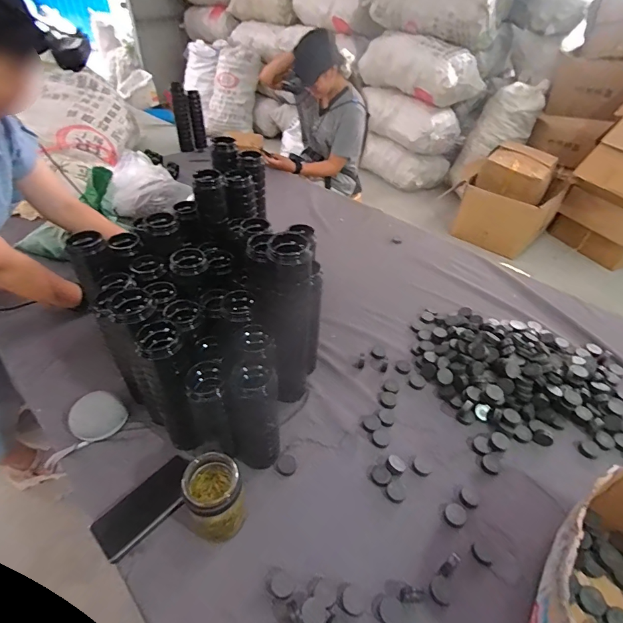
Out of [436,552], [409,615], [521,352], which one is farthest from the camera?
[521,352]

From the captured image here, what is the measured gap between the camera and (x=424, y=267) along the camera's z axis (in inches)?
51.57

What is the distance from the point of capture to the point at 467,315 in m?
0.95

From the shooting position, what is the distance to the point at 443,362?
2.670 feet

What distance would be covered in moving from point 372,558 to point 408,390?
334mm

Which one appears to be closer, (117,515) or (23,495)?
(117,515)

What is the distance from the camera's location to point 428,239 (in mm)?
1296

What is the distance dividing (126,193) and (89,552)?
116.8 cm

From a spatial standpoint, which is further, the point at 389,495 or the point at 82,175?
the point at 82,175

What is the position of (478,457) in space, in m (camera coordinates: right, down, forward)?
(0.308, 0.269, 0.686)

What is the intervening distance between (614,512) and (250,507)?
55.9 centimetres

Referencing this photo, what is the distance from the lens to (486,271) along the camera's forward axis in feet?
3.80

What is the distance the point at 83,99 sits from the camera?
1.47 metres

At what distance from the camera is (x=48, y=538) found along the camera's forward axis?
3.927ft

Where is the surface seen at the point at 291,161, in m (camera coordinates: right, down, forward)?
(-0.086, -0.661, 1.633)

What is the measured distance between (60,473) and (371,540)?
3.887 feet

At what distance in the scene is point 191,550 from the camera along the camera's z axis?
549mm

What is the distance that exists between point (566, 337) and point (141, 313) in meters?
1.00

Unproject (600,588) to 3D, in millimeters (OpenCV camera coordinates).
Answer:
(412, 395, 529)

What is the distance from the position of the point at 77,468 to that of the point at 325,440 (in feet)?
3.46

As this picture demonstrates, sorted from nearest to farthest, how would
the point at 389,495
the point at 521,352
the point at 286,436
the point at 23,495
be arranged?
the point at 389,495 → the point at 286,436 → the point at 521,352 → the point at 23,495

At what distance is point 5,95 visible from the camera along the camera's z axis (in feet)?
2.06

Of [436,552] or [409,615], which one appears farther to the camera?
[436,552]
